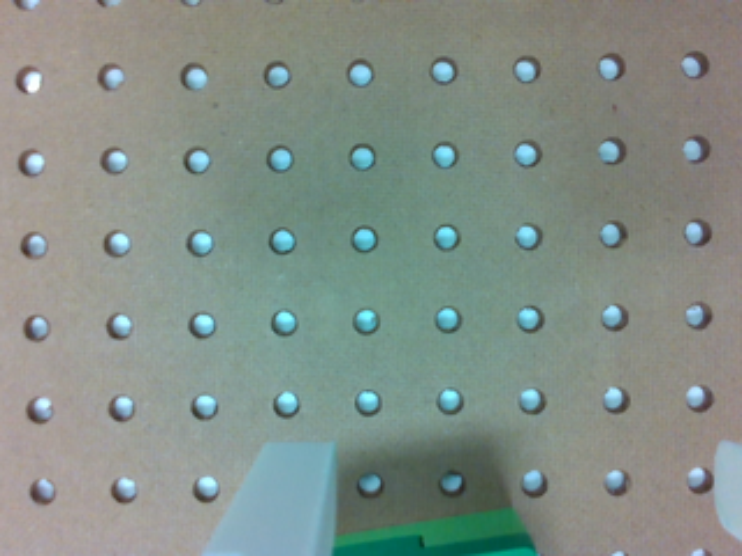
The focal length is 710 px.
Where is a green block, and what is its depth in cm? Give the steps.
Pixel: (441, 533)
Opposite edges: (362, 531), (525, 531)
Size in the image = 525 − 362 = 163 px
Real size ≈ 4.8 cm
Distance = focal length × real size ÷ size in the image = 710 × 4.8 ÷ 163 = 20.9 cm
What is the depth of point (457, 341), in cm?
21.1
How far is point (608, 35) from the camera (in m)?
0.21
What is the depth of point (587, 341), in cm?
21.1
